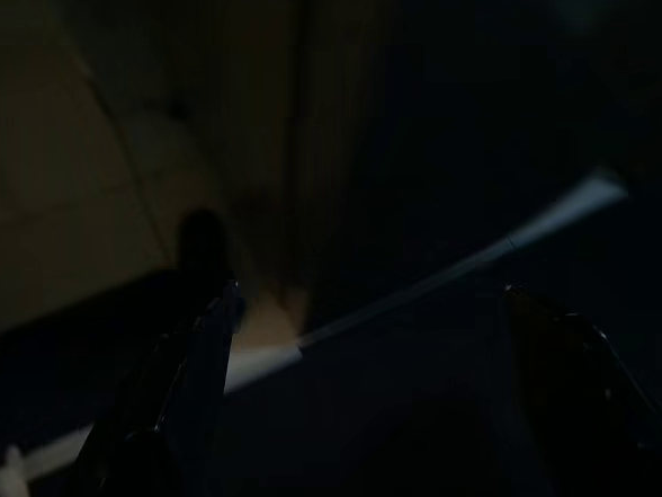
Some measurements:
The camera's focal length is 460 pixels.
The point at (53, 210) sits 32 inches from the camera.
The point at (463, 272) appears at a camera distance of 31 inches.
The camera is separated from the point at (189, 381) by 3 inches.
The range from the camera to the point at (193, 475) is 3 inches.
The point at (193, 475) lies at a distance from the point at (582, 232) of about 36 inches.
The distance from the camera to the point at (282, 336) is 28 inches.
